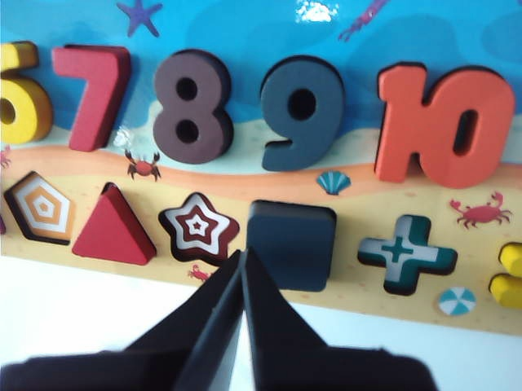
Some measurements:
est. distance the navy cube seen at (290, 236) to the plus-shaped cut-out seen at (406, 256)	1.8 inches.
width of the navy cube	1.2 inches.
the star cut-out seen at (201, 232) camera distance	6.1 inches.
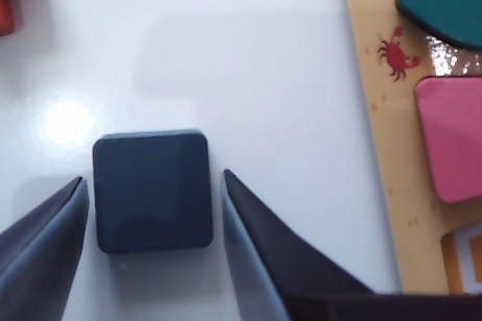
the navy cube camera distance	5.6 inches.
